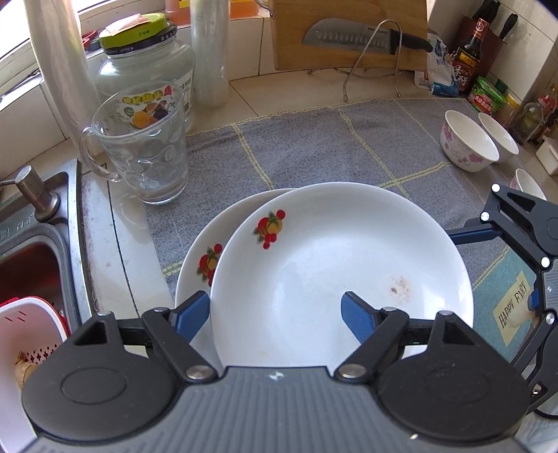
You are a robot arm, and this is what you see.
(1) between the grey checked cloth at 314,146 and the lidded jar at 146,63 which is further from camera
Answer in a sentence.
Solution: The more distant is the grey checked cloth.
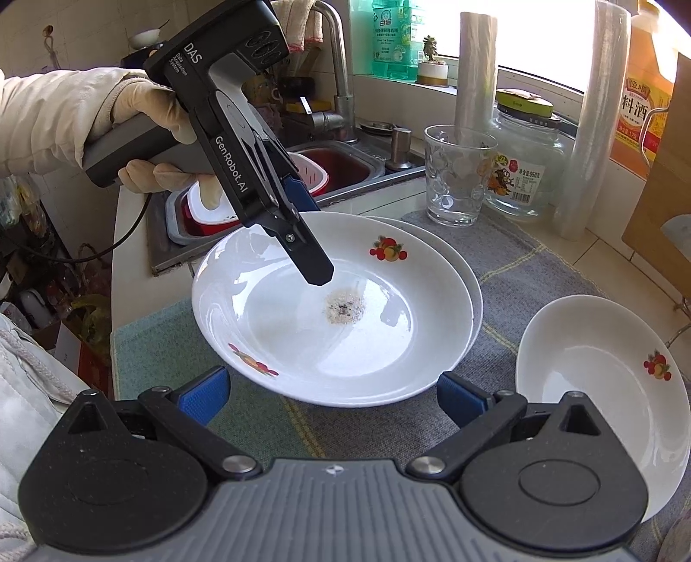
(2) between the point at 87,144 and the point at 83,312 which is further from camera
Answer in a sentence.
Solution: The more distant is the point at 83,312.
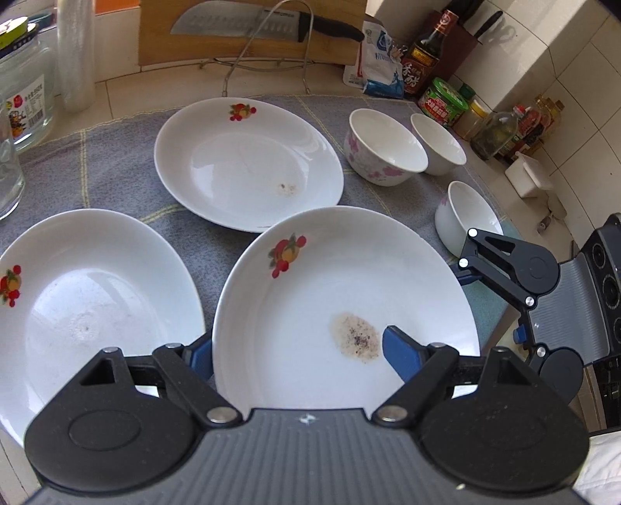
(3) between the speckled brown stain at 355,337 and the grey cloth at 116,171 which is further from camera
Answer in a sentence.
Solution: The more distant is the grey cloth.
